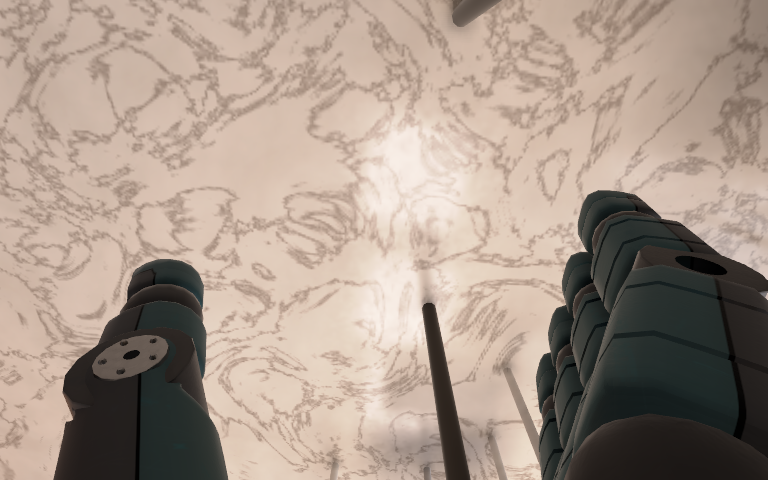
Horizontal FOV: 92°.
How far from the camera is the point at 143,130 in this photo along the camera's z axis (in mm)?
1072

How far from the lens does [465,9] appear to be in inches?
31.02

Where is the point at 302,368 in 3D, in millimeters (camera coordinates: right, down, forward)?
(-312, 492, 1418)

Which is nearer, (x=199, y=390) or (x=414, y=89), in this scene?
(x=199, y=390)

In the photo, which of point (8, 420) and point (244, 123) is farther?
point (8, 420)

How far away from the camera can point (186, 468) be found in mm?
79

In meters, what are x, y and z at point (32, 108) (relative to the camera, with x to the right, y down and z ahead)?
(-0.997, -0.373, 1.051)

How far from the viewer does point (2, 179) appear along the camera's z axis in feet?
3.725

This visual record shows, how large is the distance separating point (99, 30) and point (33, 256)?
0.787 meters

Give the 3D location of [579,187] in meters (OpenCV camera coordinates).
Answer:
(0.592, -0.159, 1.122)

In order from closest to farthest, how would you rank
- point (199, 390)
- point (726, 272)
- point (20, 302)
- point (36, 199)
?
point (726, 272), point (199, 390), point (36, 199), point (20, 302)

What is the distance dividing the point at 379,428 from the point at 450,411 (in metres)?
0.799

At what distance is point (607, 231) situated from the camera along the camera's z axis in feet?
0.387

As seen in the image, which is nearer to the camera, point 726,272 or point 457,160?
point 726,272

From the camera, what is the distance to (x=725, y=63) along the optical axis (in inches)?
38.72

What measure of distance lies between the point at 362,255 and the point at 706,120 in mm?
1066

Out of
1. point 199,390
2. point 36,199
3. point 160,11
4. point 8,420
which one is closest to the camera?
point 199,390

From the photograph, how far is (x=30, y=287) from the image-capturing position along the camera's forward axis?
128.9cm

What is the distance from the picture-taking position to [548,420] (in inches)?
6.00

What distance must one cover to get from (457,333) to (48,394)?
5.394 feet

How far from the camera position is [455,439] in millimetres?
795

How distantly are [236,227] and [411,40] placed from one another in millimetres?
760

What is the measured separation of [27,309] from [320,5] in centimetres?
144.9
